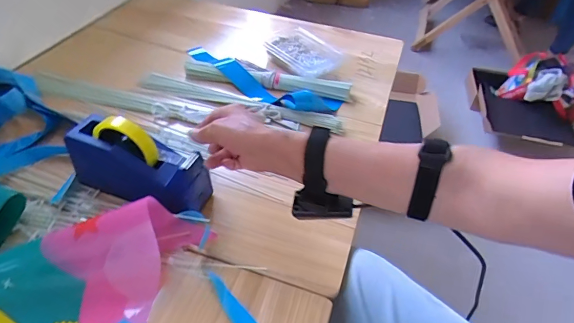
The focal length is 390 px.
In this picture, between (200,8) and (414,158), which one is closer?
(414,158)

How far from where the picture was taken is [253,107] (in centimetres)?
76.3

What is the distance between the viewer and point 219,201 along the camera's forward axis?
608 mm

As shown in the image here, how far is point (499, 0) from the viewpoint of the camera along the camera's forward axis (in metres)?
1.947

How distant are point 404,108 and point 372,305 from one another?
1.086 metres

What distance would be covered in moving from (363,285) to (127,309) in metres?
0.299

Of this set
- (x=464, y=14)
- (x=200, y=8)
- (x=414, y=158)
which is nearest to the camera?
(x=414, y=158)

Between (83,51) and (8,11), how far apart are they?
100.2 cm

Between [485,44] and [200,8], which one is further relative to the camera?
[485,44]

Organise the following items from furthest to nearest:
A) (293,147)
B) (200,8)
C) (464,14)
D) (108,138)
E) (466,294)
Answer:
(464,14) > (200,8) > (466,294) > (108,138) > (293,147)

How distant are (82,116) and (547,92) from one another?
1474mm

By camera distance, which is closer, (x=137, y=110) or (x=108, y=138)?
(x=108, y=138)

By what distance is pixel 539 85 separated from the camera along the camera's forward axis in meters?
1.385

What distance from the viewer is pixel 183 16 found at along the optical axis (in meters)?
1.058

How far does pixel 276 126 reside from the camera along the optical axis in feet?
2.455

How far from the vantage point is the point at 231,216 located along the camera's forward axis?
0.587 meters

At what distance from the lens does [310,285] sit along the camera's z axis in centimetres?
51.5

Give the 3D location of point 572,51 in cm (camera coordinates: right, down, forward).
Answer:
(140.1, -54.3, 192.0)

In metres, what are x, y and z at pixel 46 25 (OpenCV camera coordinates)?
(-0.961, -0.545, 1.564)

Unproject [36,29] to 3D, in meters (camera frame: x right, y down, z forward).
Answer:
(-1.009, -0.530, 1.574)

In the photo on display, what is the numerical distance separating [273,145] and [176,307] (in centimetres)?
24.0

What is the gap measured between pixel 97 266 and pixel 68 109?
406mm

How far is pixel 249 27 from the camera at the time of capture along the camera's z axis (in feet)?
3.408
